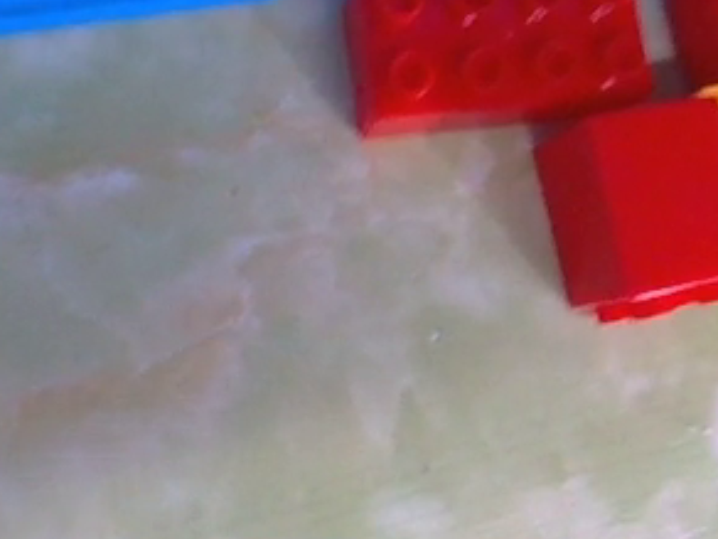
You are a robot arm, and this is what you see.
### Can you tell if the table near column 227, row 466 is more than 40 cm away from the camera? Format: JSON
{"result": false}

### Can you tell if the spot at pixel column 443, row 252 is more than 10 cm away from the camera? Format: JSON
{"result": true}

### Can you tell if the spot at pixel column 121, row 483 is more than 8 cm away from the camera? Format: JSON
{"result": true}

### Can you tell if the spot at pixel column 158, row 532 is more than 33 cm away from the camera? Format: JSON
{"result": false}

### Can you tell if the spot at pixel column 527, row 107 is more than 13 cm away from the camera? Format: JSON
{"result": true}

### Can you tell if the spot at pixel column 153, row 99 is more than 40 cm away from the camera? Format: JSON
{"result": false}

